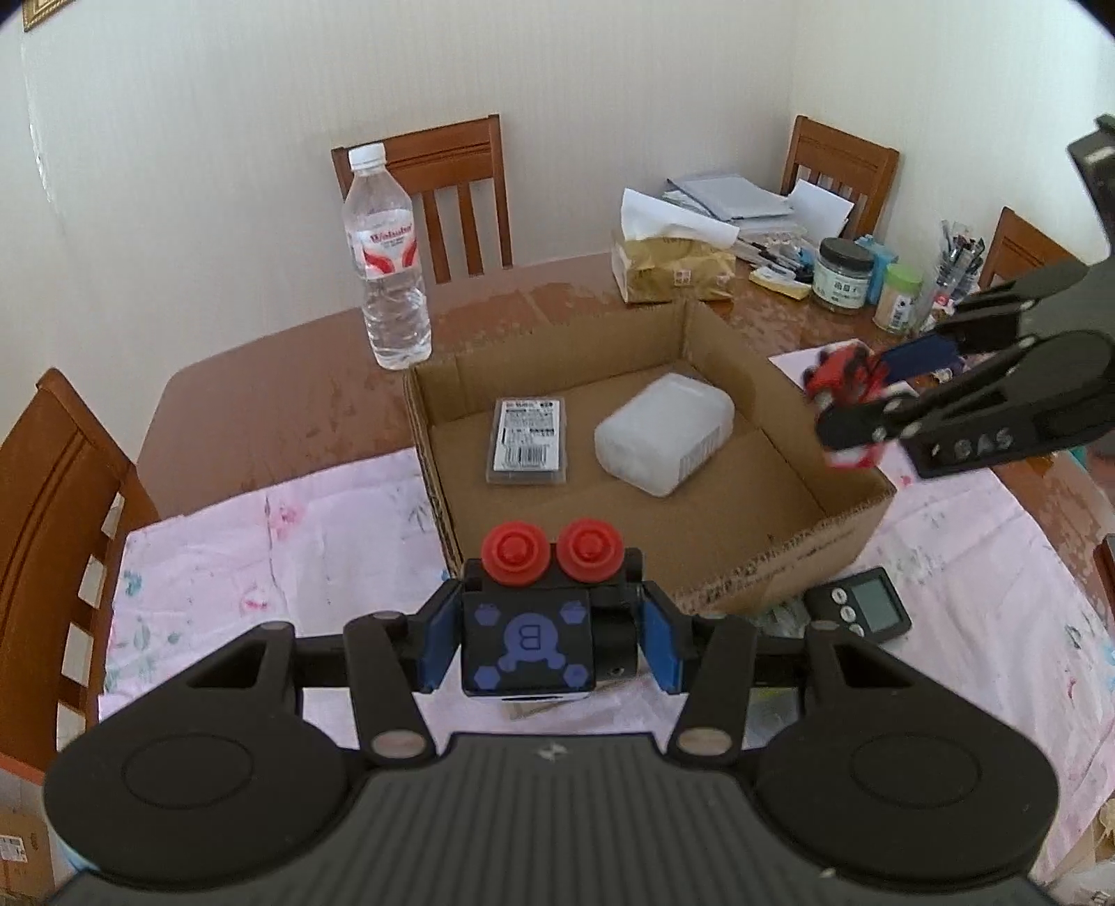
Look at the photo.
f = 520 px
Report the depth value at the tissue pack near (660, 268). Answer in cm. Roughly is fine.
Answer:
53 cm
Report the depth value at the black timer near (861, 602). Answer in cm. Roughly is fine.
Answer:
28 cm
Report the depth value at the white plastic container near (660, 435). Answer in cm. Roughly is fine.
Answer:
33 cm
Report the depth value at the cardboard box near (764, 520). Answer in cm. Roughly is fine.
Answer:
33 cm
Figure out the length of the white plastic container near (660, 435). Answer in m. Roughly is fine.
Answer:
0.09 m
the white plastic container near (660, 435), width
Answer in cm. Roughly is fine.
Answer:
6 cm
